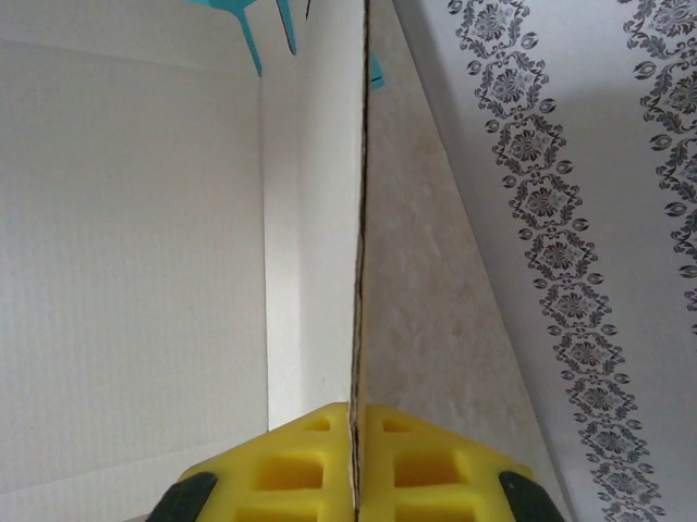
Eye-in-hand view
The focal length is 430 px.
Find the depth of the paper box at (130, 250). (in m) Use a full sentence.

From where the picture was taken, the paper box at (130, 250) is about 0.195 meters away.

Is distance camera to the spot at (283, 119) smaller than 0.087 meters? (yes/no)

No.

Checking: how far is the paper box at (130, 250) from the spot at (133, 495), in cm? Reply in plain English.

Straight-line distance, the paper box at (130, 250) to the spot at (133, 495): 11.7 centimeters.

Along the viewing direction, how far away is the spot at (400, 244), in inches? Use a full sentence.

Relative to the camera, the spot at (400, 244) sits at a depth of 15.1 inches.

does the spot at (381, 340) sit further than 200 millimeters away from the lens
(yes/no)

Yes.

